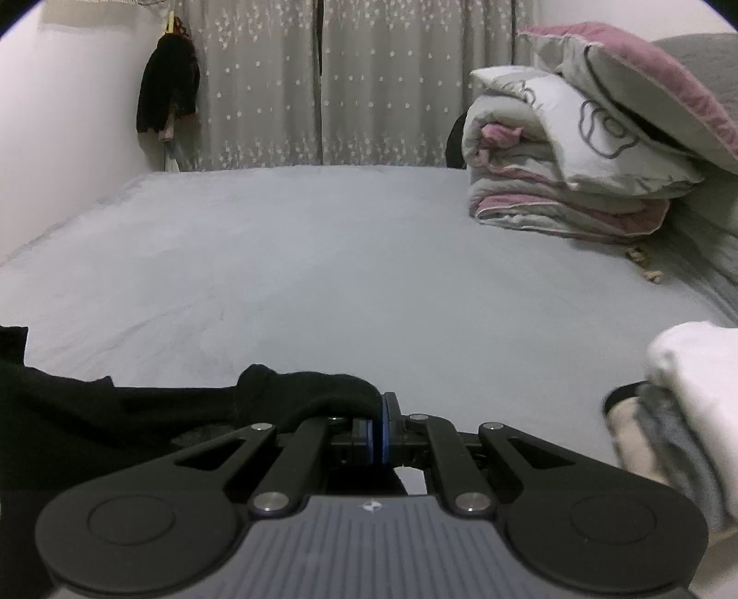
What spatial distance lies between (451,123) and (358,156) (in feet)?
2.151

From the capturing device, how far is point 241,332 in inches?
14.36

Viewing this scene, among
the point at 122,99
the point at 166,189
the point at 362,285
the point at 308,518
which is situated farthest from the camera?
the point at 122,99

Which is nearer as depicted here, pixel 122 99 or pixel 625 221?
pixel 625 221

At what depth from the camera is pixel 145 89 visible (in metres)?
1.610

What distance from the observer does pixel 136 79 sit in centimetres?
156.1

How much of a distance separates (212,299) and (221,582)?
0.437 m

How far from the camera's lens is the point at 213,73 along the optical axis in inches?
71.18

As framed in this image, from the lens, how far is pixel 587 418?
0.847 ft

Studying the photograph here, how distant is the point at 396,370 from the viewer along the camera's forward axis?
32.0 centimetres

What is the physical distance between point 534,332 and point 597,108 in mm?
525

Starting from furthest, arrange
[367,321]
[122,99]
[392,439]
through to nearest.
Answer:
1. [122,99]
2. [367,321]
3. [392,439]

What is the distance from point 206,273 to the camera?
19.11 inches

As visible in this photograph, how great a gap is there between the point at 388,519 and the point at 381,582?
0.015 m

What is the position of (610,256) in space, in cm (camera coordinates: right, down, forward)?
(47.3, -12.3, 55.3)

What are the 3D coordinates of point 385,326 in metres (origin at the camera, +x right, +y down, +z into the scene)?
(0.016, 0.009, 0.376)

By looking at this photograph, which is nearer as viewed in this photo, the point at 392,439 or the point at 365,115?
the point at 392,439

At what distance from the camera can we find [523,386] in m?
0.298

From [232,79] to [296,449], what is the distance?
263.1 centimetres

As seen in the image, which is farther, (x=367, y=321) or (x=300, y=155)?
(x=300, y=155)

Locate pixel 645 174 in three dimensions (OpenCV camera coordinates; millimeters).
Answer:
(521, -273, 453)

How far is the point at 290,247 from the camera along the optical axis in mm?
558

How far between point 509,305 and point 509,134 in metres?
0.426
